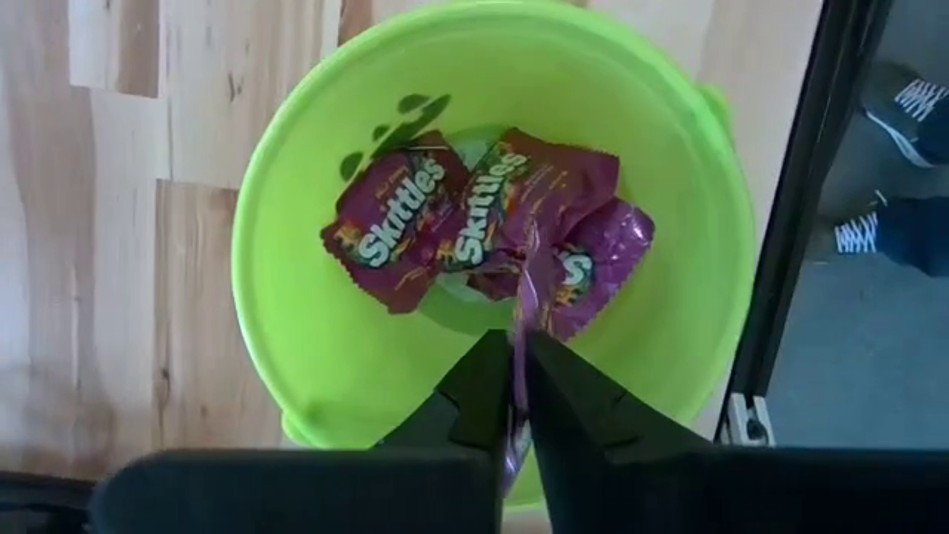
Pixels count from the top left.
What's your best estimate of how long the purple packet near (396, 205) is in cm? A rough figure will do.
7 cm
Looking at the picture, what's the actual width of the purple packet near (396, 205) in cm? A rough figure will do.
4 cm
